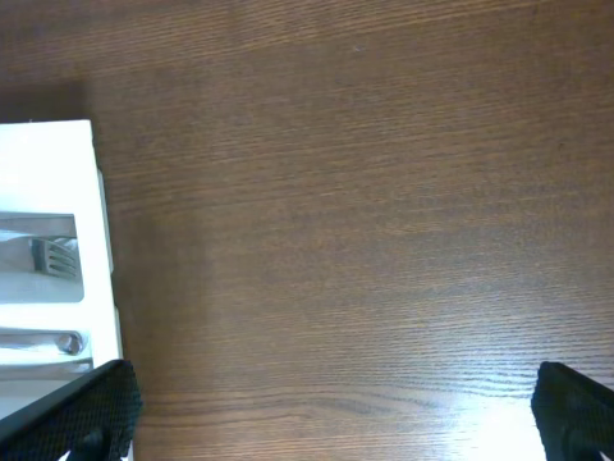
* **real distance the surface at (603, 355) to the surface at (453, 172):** 17.4 centimeters
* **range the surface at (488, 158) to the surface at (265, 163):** 15.7 centimeters
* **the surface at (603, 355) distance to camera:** 28.9 centimeters
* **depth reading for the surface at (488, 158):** 28.2 centimeters
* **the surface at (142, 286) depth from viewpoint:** 32.4 centimeters
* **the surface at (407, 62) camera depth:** 28.0 centimeters
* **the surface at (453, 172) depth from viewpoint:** 28.5 centimeters
